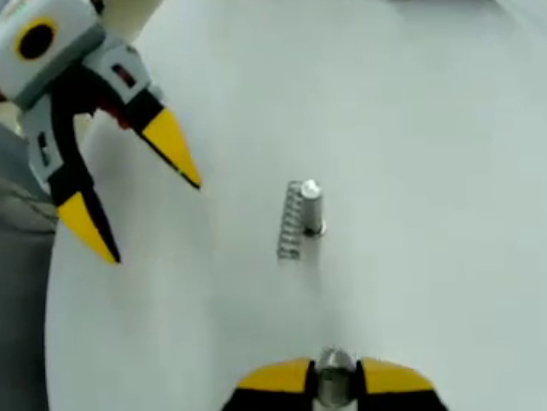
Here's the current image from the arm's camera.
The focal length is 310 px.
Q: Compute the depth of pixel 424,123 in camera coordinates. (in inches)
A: Roughly 9.3 inches.
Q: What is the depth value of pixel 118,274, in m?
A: Maybe 0.216 meters.
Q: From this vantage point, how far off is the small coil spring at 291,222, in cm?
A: The small coil spring at 291,222 sits about 20.8 centimeters away.
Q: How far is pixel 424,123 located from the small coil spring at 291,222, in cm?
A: It's about 14.5 centimeters.
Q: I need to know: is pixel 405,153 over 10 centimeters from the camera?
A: Yes.
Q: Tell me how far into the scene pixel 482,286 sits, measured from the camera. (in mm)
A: Maybe 172 millimeters.
